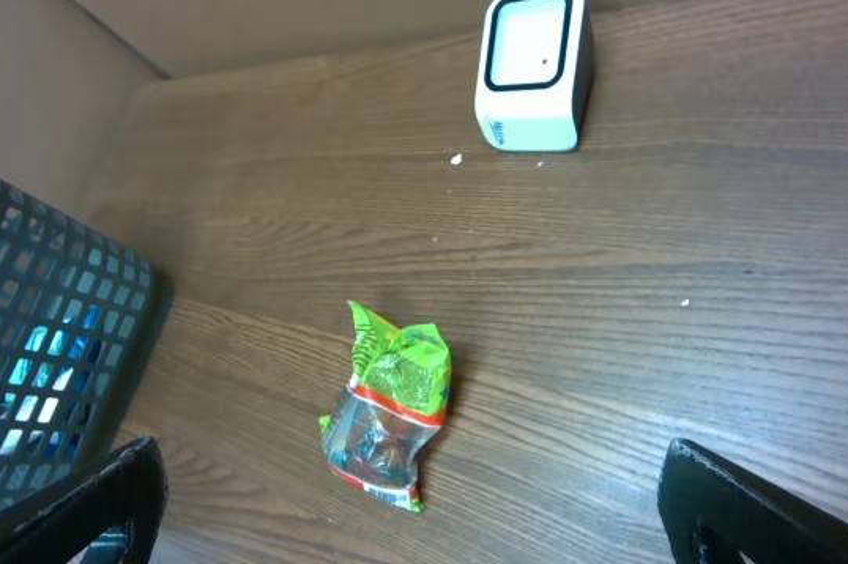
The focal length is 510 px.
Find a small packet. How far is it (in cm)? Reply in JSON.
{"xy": [388, 416], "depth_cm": 41.4}
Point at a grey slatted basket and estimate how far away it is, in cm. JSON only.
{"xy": [41, 301], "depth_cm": 54.3}
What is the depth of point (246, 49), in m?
0.784
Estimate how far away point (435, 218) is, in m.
0.516
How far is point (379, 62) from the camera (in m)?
0.648
